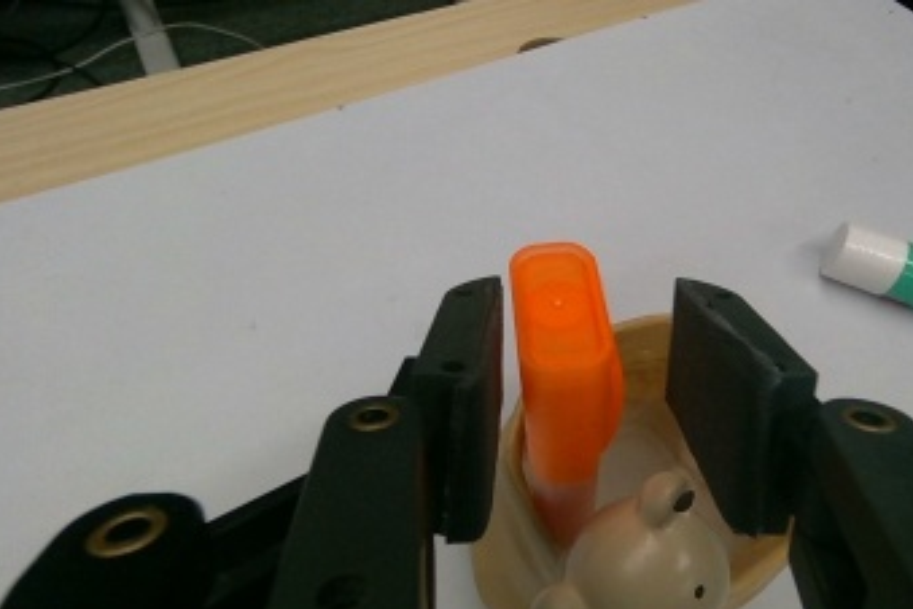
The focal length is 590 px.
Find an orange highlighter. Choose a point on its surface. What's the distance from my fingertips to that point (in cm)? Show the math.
Where the fingertips would meet: at (596, 362), depth: about 11.4 cm
Orange highlighter: at (569, 351), depth: about 7.2 cm
Ahead = object depth - fingertip depth = 7.2 - 11.4 = -4.2 cm
Right of the fingertips: about -0.7 cm
Down from the fingertips: about -0.4 cm
Distance = sqrt(ahead^2 + right^2 + down^2) = sqrt((-4.2)^2 + (-0.7)^2 + (-0.4)^2) = 4.3 cm
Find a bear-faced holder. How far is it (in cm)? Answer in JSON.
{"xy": [658, 572], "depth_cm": 9.2}
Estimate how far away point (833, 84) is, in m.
0.351
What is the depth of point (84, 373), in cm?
20.8
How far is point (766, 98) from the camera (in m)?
0.336
